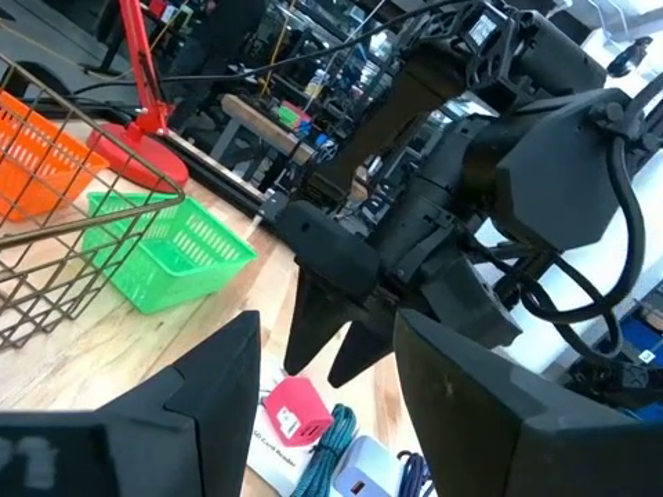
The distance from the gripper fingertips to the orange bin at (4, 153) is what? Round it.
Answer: ~0.33m
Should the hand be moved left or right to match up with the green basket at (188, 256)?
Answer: left
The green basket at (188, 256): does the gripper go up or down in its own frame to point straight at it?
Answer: down
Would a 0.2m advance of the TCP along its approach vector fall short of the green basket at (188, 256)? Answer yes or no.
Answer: yes
